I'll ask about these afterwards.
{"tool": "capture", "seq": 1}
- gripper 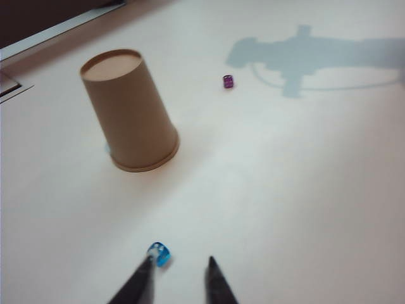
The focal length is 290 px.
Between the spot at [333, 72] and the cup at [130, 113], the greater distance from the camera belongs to the spot at [333, 72].
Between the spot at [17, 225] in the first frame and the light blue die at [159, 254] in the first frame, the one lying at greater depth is the spot at [17, 225] in the first frame.
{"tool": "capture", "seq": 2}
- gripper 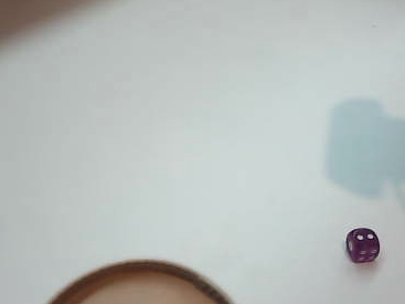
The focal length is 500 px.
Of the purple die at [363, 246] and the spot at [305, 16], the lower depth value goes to the purple die at [363, 246].
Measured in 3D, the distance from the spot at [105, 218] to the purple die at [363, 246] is 12.8 cm.
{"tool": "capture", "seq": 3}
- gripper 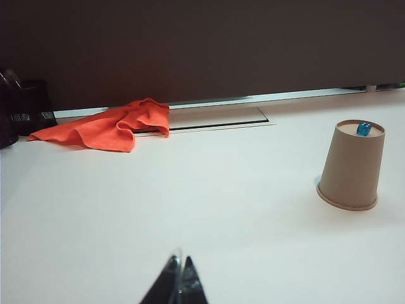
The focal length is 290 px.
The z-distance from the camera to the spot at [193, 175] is 43.8 cm.
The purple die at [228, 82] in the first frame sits 34.9 cm from the camera.
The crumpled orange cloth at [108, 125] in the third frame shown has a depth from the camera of 59.0 cm.
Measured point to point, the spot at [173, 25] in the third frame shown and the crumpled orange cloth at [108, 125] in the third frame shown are 25.2 cm apart.
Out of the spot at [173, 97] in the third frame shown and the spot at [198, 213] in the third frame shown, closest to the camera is the spot at [198, 213] in the third frame shown.
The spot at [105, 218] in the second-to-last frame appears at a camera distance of 26.0 cm.
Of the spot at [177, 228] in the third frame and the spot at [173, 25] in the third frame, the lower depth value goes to the spot at [177, 228] in the third frame.
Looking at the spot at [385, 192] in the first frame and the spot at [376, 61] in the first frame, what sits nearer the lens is the spot at [385, 192] in the first frame.
